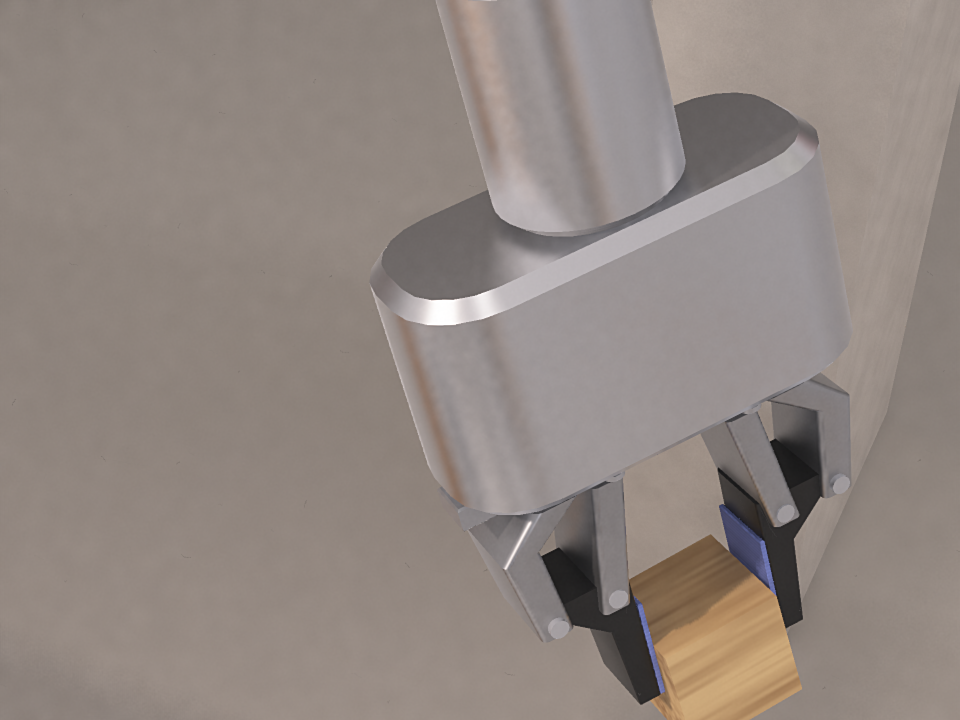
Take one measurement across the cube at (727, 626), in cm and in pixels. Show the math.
Physical size ≈ 3.1 cm
Endpoints: (654, 648), (780, 612)
Size in pixels = √((780 - 654)² + (648 - 612)²) = 131 px
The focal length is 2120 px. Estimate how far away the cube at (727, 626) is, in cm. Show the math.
Depth = focal length · physical size / size in pixels = 2120 · 3.1 / 131 = 50.2 cm
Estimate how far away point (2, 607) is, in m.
1.77
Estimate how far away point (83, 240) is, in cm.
215.7
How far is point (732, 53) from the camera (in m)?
1.45
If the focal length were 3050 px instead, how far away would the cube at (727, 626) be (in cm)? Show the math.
Depth = focal length · physical size / size in pixels = 3050 · 3.1 / 131 = 72.2 cm
